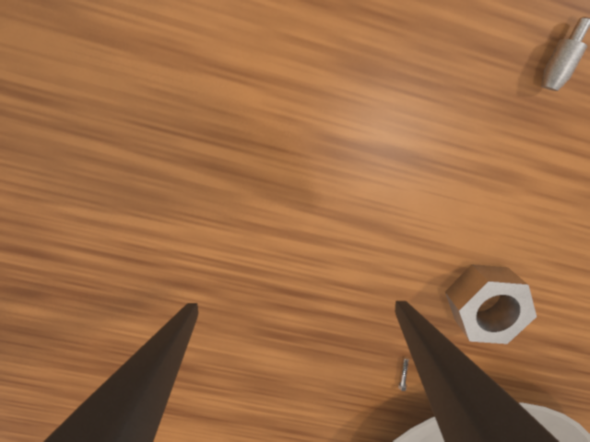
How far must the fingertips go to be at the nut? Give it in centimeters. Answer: 15.2 cm
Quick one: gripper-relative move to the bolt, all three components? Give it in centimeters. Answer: right 6.9 cm / down 9.9 cm / forward 8.5 cm
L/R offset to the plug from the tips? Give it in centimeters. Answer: right 12.3 cm
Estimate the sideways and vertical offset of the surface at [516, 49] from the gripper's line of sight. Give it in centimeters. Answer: right 10.5 cm / up 9.2 cm
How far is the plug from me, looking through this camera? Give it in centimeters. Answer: 17.8 cm
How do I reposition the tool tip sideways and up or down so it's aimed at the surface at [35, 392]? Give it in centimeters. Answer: left 16.6 cm / down 11.0 cm
